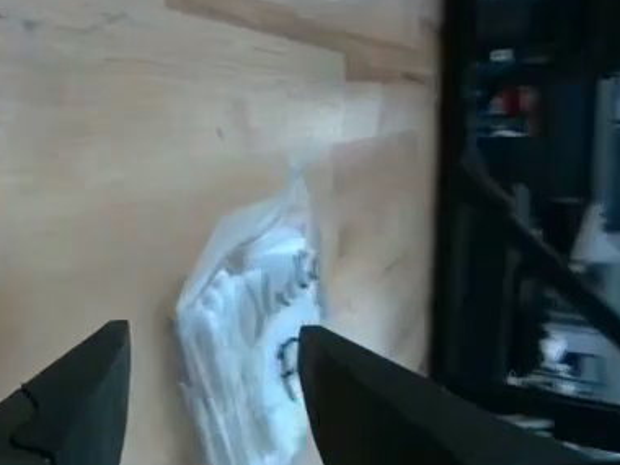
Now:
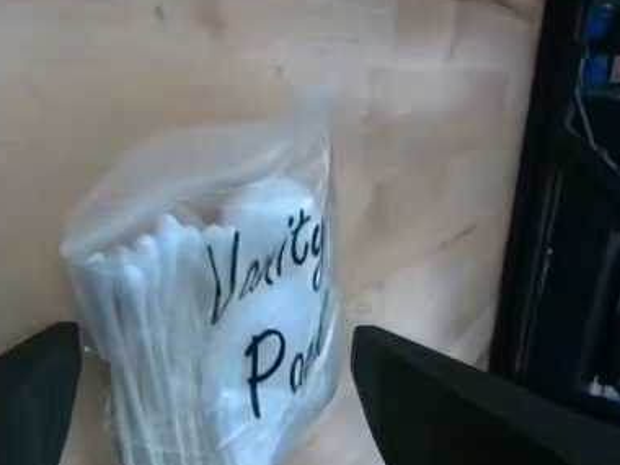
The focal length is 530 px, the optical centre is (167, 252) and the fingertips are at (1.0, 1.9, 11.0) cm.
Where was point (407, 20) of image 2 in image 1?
[352, 105]
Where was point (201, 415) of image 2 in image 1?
[253, 405]
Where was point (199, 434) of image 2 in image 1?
[253, 419]
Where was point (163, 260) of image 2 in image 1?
[226, 301]
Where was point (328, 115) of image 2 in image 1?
[311, 180]
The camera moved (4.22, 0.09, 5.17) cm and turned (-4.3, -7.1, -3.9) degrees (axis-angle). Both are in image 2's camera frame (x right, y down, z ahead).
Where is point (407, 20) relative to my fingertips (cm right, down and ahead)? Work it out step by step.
In image 1: (352, 105)
Lens distortion: small
Without the rotation = (352, 105) rotated by (4.3, 7.1, 3.9) degrees = (447, 68)
Parallax in y = 68 - 20 = 48 px
Pixels from centre = 68 - 252 = -184 px
Depth = (focal length * move down - pixels from centre * move ahead) / parallax = (530 * 0.09 - (-184) * 5.17) / 48 = (47.7 - (-951.28)) / 48 = 998.98 / 48 = 20.8 cm
Right of the camera = (x - centre x) * depth / focal length = (407 - 167) * 20.8 / 530 = 9.4 cm
Down from the camera = (y - centre y) * depth / focal length = (20 - 252) * 20.8 / 530 = -9.1 cm
From the fingertips = (right, down, depth) - fingertips = (9.4, -9.1, 20.8) - (1.0, 1.9, 11.0) = (8.4, -11.0, 9.8) cm
Is that point where the fingertips would close? no
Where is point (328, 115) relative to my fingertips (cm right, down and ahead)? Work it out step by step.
In image 1: (311, 180)
Lens distortion: small
Without the rotation = (311, 180) rotated by (4.3, 7.1, 3.9) degrees = (393, 148)
Parallax in x = 393 - 328 = 65 px
Pixels from centre = 393 - 167 = 226 px
Depth = (focal length * move right - pixels from centre * move ahead) / parallax = (530 * 4.22 - 226 * 5.17) / 65 = (2236.6 - 1168.42) / 65 = 1068.18 / 65 = 16.4 cm
Right of the camera = (x - centre x) * depth / focal length = (328 - 167) * 16.4 / 530 = 5.0 cm
Down from the camera = (y - centre y) * depth / focal length = (115 - 252) * 16.4 / 530 = -4.2 cm
From the fingertips = (right, down, depth) - fingertips = (5.0, -4.2, 16.4) - (1.0, 1.9, 11.0) = (4.0, -6.1, 5.4) cm
Is that point where the fingertips would close? no
